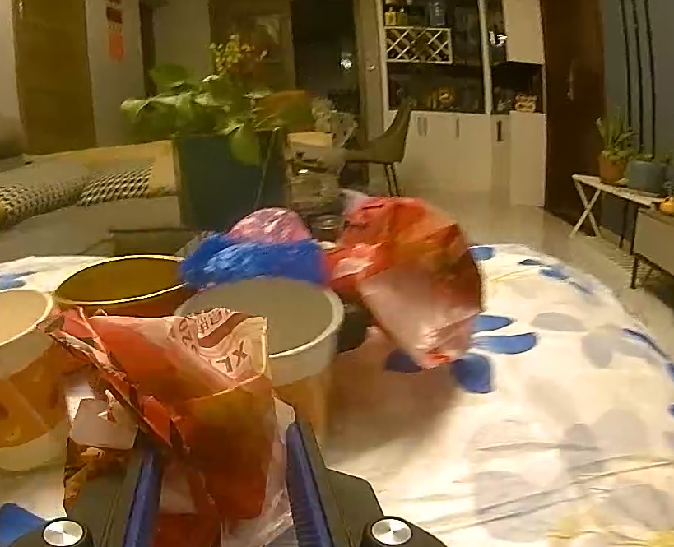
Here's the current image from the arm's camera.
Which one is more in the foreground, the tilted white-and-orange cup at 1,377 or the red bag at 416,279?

The tilted white-and-orange cup is closer to the camera.

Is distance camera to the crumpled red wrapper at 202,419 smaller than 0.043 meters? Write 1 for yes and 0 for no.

0

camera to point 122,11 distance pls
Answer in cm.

Looks like 370.1 centimeters.

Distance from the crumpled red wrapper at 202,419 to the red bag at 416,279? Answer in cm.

I'd say 19.6 centimeters.

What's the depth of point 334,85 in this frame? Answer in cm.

It's about 499.9 centimeters away.

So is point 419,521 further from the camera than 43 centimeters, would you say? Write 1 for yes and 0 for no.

0

